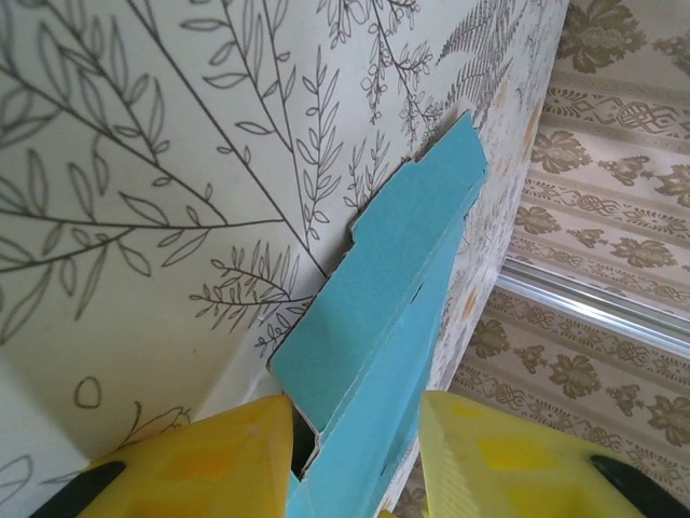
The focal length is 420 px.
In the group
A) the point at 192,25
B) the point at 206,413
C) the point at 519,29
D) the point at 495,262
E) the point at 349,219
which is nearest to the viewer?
the point at 192,25

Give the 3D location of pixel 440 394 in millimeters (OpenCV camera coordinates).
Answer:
(19, 28, 88)

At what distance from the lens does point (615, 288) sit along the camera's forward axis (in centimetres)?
62.7

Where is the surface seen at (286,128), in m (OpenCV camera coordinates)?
(-0.011, -0.024, 0.076)

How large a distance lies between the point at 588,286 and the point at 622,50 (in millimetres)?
410

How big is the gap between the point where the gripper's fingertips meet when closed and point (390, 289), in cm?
3.5

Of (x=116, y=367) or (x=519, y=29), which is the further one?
(x=519, y=29)

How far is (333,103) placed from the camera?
8.6cm

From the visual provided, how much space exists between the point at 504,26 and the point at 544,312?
59.7 cm

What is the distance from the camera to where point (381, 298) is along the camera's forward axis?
0.368 feet

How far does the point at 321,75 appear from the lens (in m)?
0.08

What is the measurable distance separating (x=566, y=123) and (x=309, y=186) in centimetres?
41.7

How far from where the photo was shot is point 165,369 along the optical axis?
0.07 metres

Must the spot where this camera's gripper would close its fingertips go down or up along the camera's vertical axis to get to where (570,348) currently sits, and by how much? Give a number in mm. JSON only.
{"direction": "down", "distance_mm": 103}

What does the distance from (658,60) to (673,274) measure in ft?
1.06

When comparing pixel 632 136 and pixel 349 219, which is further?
pixel 632 136

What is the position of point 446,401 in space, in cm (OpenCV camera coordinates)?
(2.0, 2.8, 8.4)

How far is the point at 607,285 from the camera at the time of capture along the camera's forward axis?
628 mm

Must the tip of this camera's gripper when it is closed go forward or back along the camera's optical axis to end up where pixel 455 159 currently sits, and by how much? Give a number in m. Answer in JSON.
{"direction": "forward", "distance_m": 0.052}

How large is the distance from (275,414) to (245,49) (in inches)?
2.51

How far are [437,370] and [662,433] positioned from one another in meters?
0.40

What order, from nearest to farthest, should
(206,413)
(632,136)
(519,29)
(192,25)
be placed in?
(192,25)
(206,413)
(519,29)
(632,136)

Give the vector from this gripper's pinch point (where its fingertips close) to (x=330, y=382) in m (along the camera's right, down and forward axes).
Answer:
(-0.006, -0.004, 0.009)

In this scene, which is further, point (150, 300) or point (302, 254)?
point (302, 254)

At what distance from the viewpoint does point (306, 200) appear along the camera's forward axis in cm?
9.0

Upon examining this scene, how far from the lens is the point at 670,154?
1.286ft

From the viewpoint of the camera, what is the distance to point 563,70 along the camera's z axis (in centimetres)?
37.2
